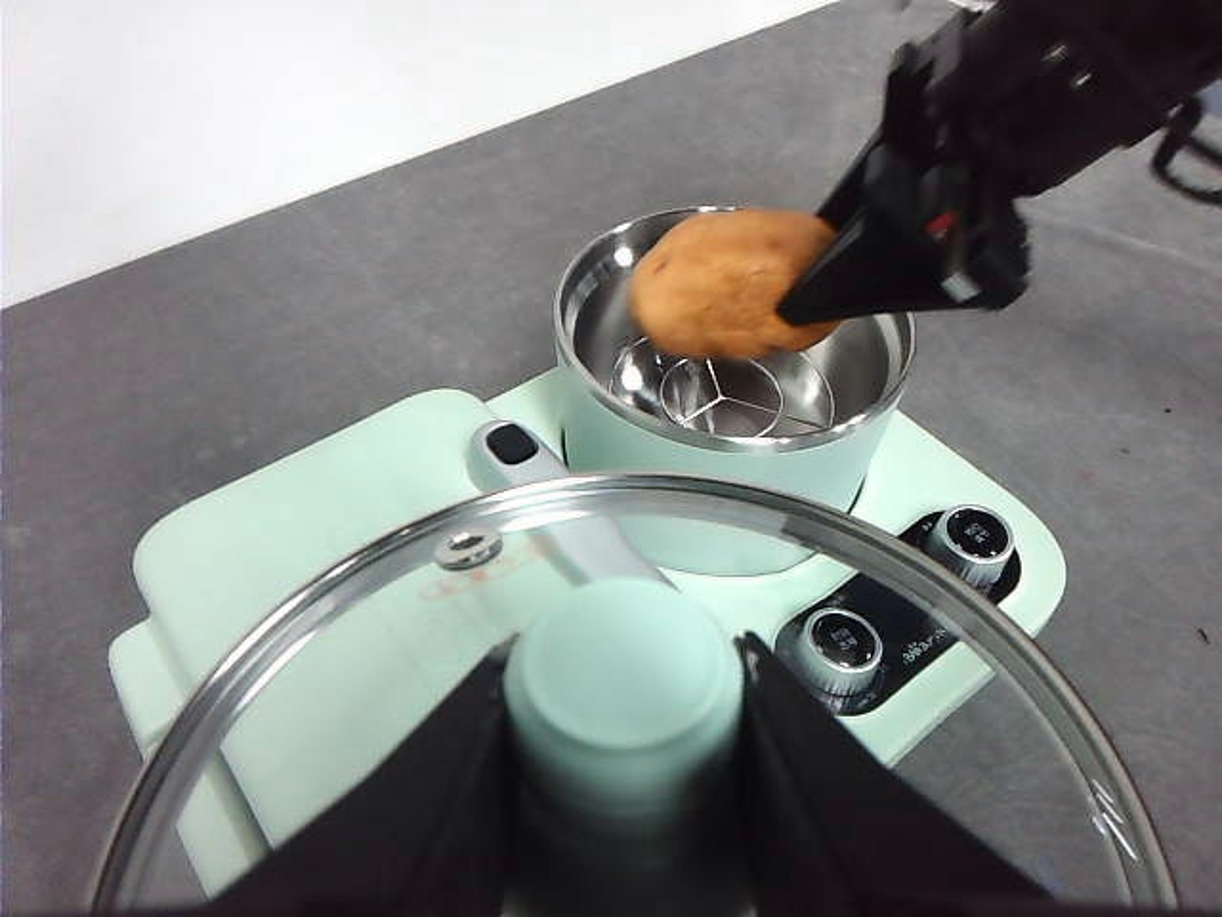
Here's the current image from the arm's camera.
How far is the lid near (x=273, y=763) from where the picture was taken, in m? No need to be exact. 0.30
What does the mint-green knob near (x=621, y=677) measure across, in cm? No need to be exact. 3
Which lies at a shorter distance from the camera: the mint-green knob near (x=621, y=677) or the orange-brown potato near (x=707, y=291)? mint-green knob
